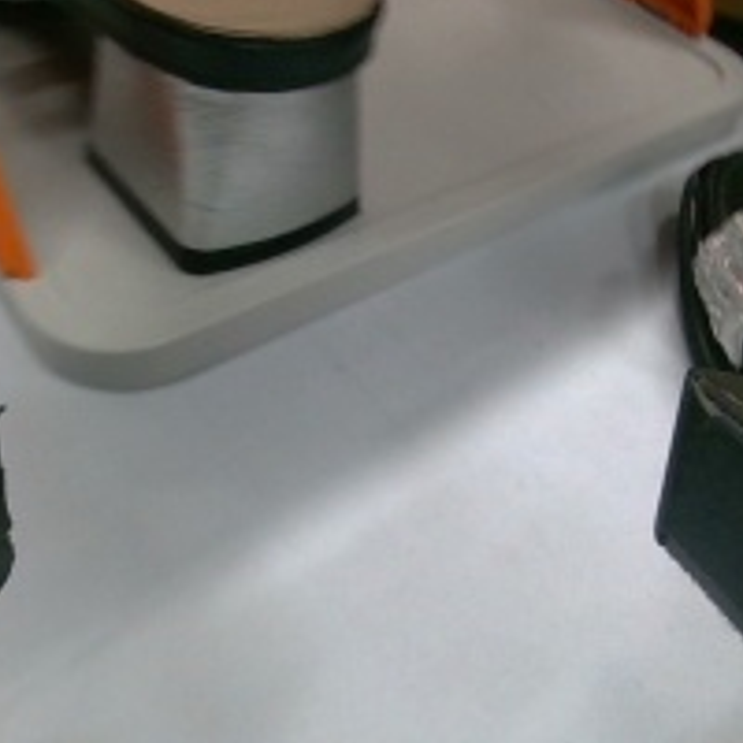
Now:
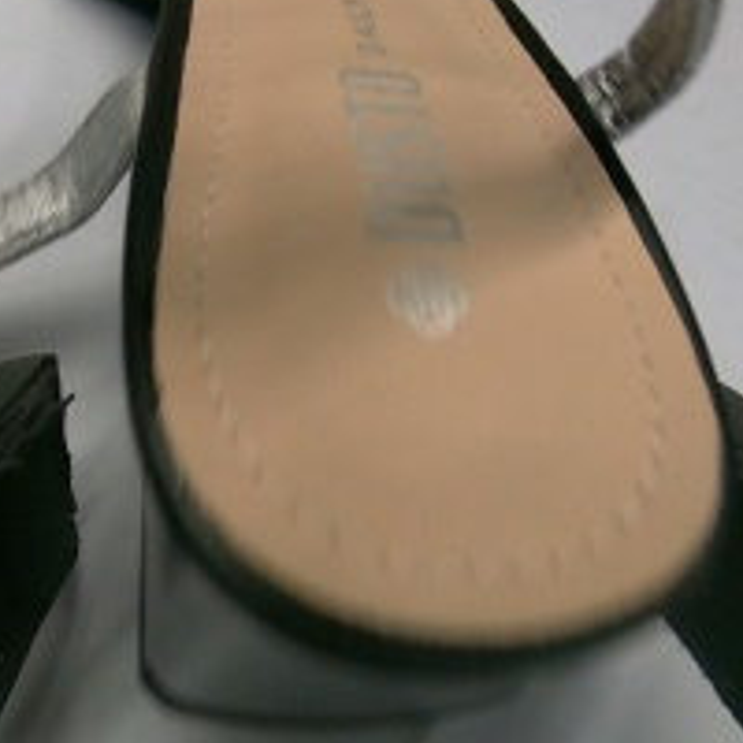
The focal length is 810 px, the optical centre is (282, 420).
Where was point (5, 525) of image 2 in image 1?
on the gripper
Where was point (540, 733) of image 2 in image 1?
out of view
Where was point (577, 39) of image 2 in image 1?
out of view
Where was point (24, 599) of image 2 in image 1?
on the gripper
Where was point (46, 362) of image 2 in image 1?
on the gripper
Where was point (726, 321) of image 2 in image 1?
out of view
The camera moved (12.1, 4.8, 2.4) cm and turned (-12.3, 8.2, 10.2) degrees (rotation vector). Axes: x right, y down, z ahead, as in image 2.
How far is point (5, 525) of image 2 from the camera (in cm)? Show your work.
In image 1: it moves with the camera, so can't triangulate
Estimated depth ≈ 7.8 cm
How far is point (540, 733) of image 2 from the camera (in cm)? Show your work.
In image 1: out of view, so can't triangulate
Estimated depth ≈ 10.6 cm
